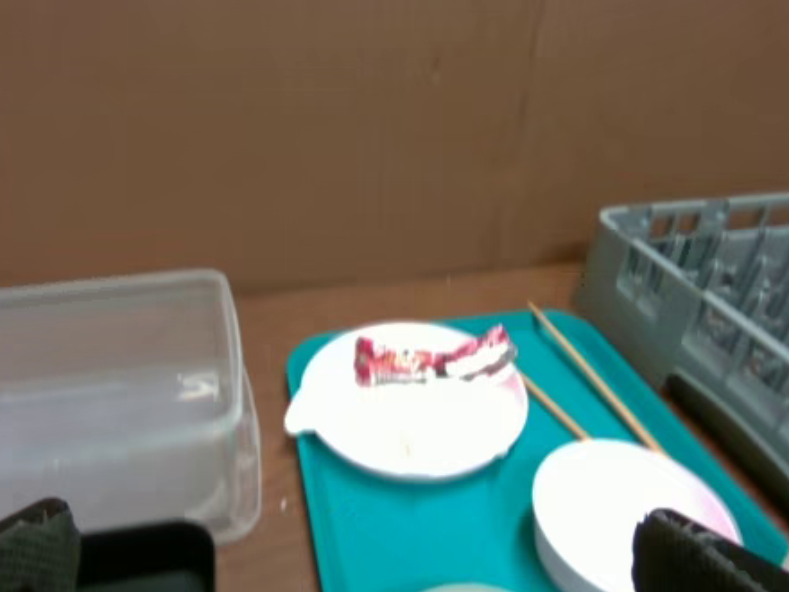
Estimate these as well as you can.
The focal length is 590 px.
As seen in the photo, from the plate @ 418,431 the gripper is off to the left.
Given the location of the small red printed snack wrapper @ 382,365, the move that brings the plate @ 418,431 there in camera terms is 0.028 m left, 0.052 m up and 0.021 m forward.
